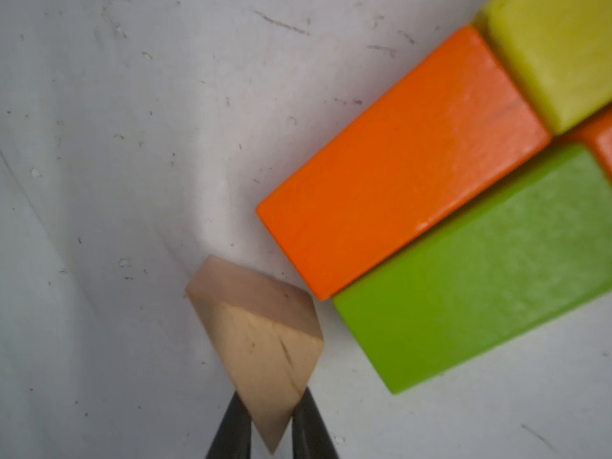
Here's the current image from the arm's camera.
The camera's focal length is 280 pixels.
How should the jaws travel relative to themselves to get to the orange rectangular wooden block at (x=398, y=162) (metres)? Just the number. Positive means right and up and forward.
(+0.028, +0.075, +0.002)
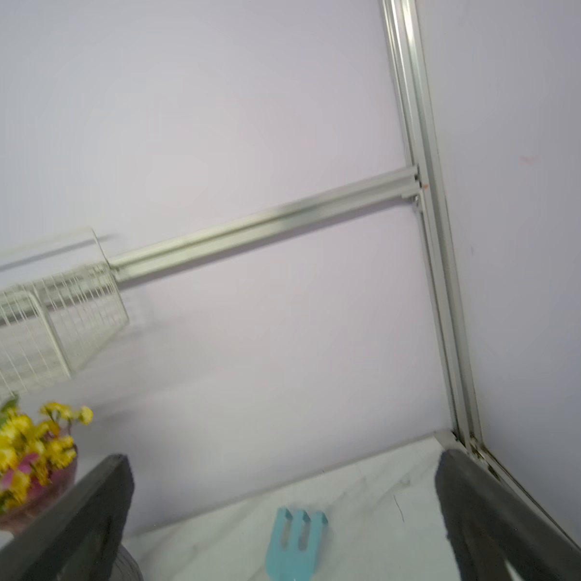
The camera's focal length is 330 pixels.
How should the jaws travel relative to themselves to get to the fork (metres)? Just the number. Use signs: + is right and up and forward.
(+0.018, -0.360, +0.161)
